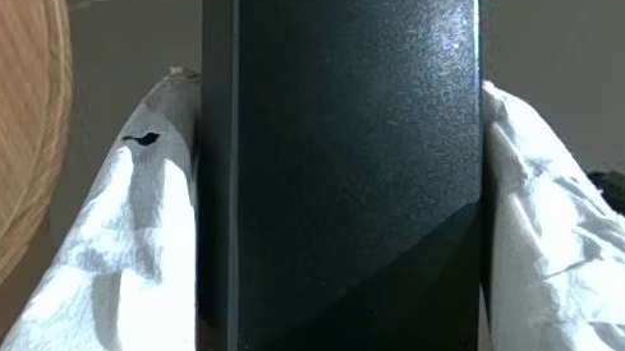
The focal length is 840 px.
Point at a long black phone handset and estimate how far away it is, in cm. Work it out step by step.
Position in the image: (345, 59)
Endpoints: (203, 126), (479, 108)
Apparent size = √((479 − 203)² + (126 − 108)²) = 277 px
Physical size ≈ 3.1 cm
Distance from the camera = focal length × physical size ÷ apparent size = 840 × 3.1 ÷ 277 = 9.4 cm
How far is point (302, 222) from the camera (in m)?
0.092
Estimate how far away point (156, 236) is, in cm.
8.3
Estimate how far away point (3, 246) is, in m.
0.535
